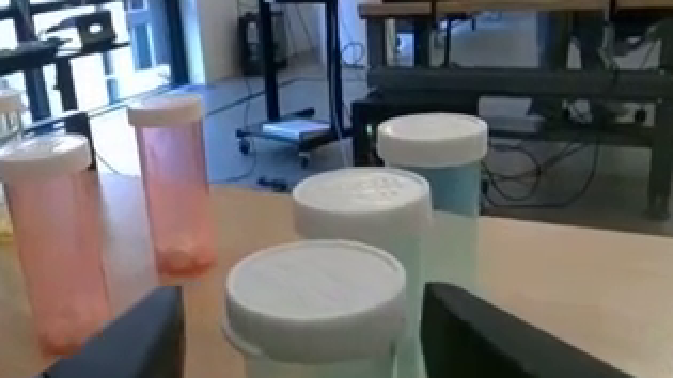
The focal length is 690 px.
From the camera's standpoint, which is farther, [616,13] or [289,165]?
[289,165]

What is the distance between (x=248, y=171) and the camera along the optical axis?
347.5cm

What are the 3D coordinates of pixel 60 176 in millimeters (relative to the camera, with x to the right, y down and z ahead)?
(-74, -3, 178)

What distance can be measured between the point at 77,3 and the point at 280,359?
15.692ft

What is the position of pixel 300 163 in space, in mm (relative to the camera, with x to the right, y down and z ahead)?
(-195, -129, 3527)

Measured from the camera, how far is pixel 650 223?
2.71m

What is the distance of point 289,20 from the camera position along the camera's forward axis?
16.245 feet

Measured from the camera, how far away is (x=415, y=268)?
0.13 metres

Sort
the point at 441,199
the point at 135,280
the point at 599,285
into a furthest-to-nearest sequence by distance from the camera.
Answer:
the point at 135,280 > the point at 599,285 > the point at 441,199

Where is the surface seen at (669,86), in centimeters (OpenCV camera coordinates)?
(119.5, -37.2, 267.7)

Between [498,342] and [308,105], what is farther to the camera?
[308,105]

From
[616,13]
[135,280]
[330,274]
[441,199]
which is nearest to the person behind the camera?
[330,274]

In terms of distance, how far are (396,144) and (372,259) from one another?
0.07 meters

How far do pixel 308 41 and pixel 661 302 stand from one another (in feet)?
16.48

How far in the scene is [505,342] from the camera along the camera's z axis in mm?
85

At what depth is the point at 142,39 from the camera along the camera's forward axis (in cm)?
489.6

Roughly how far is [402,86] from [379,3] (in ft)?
1.50

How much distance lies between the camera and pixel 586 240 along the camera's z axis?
0.26 m

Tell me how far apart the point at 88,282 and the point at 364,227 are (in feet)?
0.35

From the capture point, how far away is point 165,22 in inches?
200.18

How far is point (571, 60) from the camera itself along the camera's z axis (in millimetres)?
3245

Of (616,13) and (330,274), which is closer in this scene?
(330,274)
